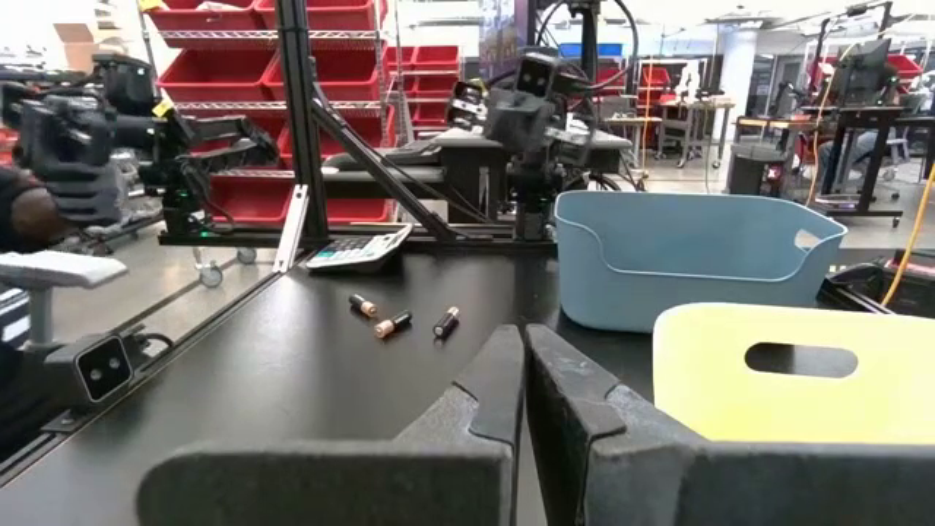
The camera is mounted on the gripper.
- Please estimate the fingertips' distance from the yellow bin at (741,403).
Options: 17.4cm | 48.7cm | 29.1cm | 10.4cm
- 29.1cm
